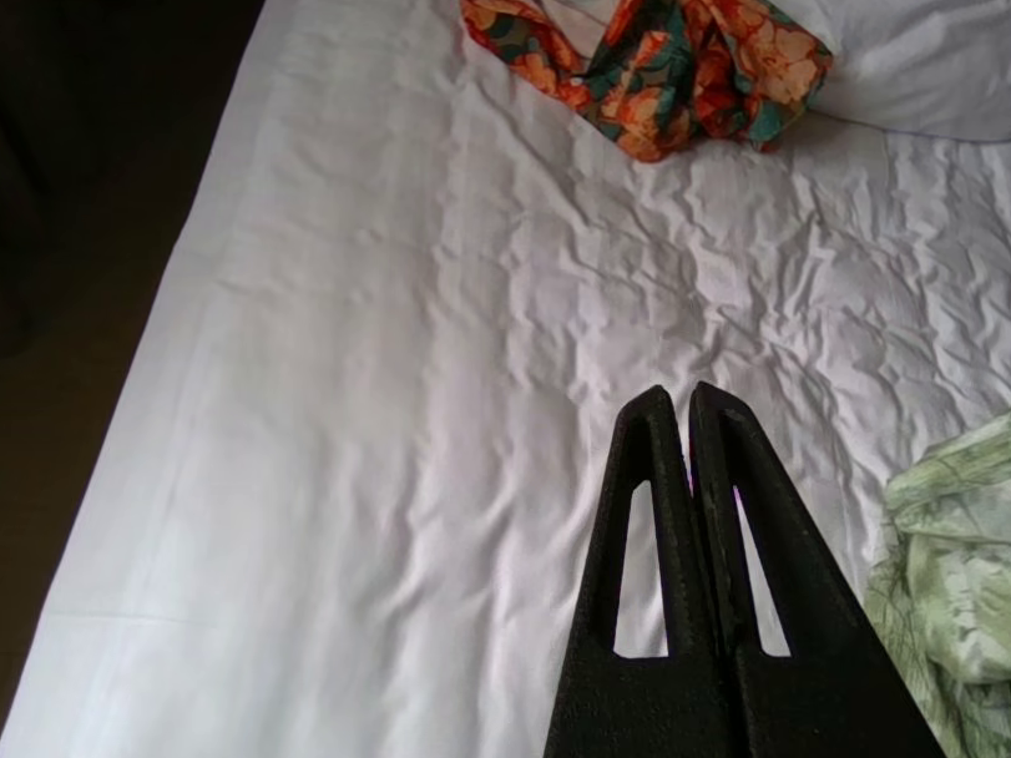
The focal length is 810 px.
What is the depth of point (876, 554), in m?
0.681
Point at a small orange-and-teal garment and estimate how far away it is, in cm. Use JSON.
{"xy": [706, 66], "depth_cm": 81.5}
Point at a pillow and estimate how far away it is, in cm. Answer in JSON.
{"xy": [966, 62], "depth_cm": 88.8}
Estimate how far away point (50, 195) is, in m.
1.335
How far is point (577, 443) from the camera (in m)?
0.673
